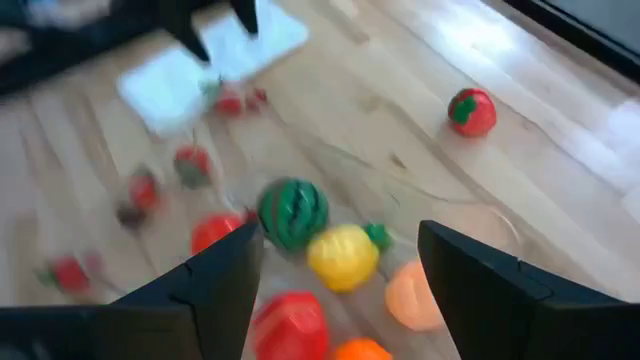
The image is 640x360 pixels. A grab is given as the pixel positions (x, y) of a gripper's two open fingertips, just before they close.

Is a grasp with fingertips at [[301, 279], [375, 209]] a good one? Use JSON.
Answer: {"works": true}

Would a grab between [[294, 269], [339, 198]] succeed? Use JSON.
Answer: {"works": true}

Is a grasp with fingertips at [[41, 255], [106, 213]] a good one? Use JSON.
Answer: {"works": false, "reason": "misses"}

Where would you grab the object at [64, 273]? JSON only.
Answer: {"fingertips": [[65, 300], [92, 251]]}

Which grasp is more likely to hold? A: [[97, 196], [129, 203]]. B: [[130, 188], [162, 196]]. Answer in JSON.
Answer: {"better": "B", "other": "misses"}

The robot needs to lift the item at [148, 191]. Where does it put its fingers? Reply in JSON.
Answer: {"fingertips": [[126, 194], [161, 202]]}

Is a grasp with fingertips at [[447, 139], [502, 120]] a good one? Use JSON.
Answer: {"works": true}

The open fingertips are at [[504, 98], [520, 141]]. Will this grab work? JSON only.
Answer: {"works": false, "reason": "misses"}

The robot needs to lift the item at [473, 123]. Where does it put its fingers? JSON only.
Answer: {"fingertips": [[436, 108], [502, 133]]}

